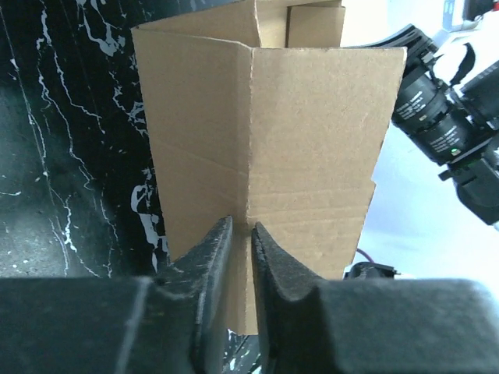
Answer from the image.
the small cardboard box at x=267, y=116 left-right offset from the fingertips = Right 12 millimetres
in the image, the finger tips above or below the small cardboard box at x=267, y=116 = Below
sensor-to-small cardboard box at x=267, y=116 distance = 129 millimetres
